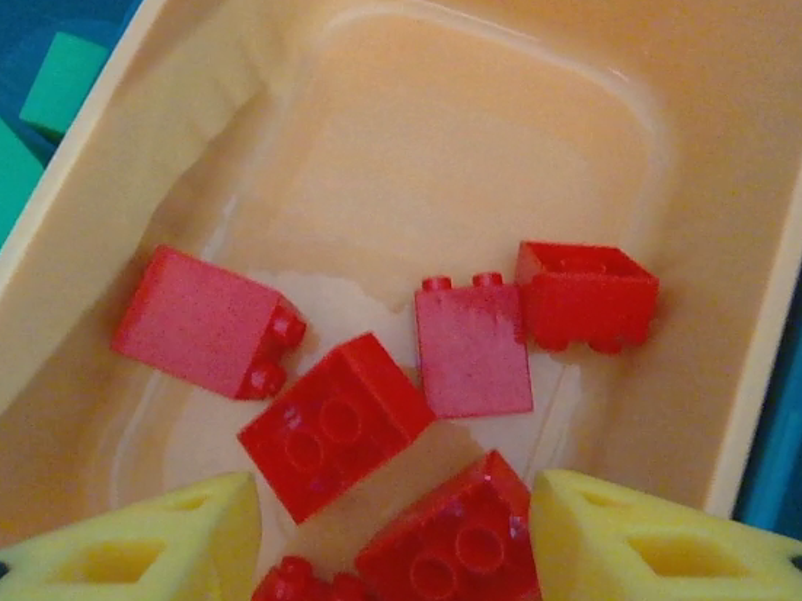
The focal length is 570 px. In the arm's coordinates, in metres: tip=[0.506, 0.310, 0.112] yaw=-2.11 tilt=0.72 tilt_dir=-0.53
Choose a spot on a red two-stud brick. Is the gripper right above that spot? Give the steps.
Red two-stud brick: pixel (354, 411)
Where the gripper would land: (395, 473)
Gap right in the image ≈ -0.009 m
Gap up in the image ≈ 0.017 m
Image right, in the arm's axes = (cos(yaw), sin(yaw)) = (cos(-2.11), sin(-2.11)) = (-0.513, -0.858)
Image up, in the arm's axes = (-sin(yaw), cos(yaw)) = (0.858, -0.513)
Move = gap right · image right + gap up · image up = -0.009 · (-0.513, -0.858) + 0.017 · (0.858, -0.513) = (0.019, -0.001) m
Goal = tip + move = (0.506, 0.310) + (0.019, -0.001) = (0.525, 0.309) m
Length of the move = √(0.019² + (-0.001)²) = 0.019 m
Lined up (within 0.02 m)? 0.019 < 0.02, so yes
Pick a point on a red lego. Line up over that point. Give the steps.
Red lego: pixel (203, 323)
Where the gripper would land: (395, 473)
Gap right in the image ≈ -0.051 m
Gap up in the image ≈ 0.041 m
Image right, in the arm's axes = (cos(yaw), sin(yaw)) = (cos(-2.11), sin(-2.11)) = (-0.513, -0.858)
Image up, in the arm's axes = (-sin(yaw), cos(yaw)) = (0.858, -0.513)
Move = gap right · image right + gap up · image up = -0.051 · (-0.513, -0.858) + 0.041 · (0.858, -0.513) = (0.061, 0.023) m
Goal = tip + move = (0.506, 0.310) + (0.061, 0.023) = (0.567, 0.333) m
Length of the move = √(0.061² + 0.023²) = 0.065 m
Lined up before moving (within 0.02 m)? 0.065 ≥ 0.02, so no
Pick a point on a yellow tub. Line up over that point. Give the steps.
Yellow tub: pixel (344, 117)
Where the gripper would land: (395, 473)
Gap right in the image ≈ -0.016 m
Gap up in the image ≈ 0.119 m
Image right, in the arm's axes = (cos(yaw), sin(yaw)) = (cos(-2.11), sin(-2.11)) = (-0.513, -0.858)
Image up, in the arm's axes = (-sin(yaw), cos(yaw)) = (0.858, -0.513)
Move = gap right · image right + gap up · image up = -0.016 · (-0.513, -0.858) + 0.119 · (0.858, -0.513) = (0.110, -0.047) m
Goal = tip + move = (0.506, 0.310) + (0.110, -0.047) = (0.616, 0.263) m
Length of the move = √(0.110² + (-0.047)²) = 0.120 m
Lined up before moving (within 0.02 m)? 0.120 ≥ 0.02, so no
